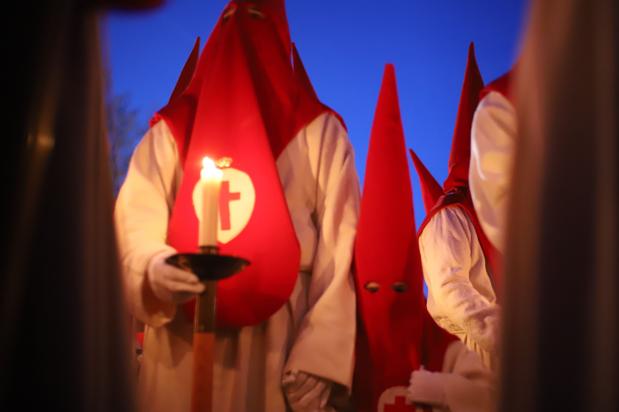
Distance of the white robe sleeve at (330, 257) from the lens, in feet?
Answer: 6.6 feet.
What's the length of the vector from the black candlestick holder at (210, 278) to the hooded figure in red hood at (460, 243), in feet?
Answer: 5.4 feet.
Pick the nearer of the hooded figure in red hood at (460, 243) and the white glove at (172, 280).
Answer: The white glove.
What distance is the lit candle at (209, 202) from the camera at, in feet?
Answer: 5.4 feet.
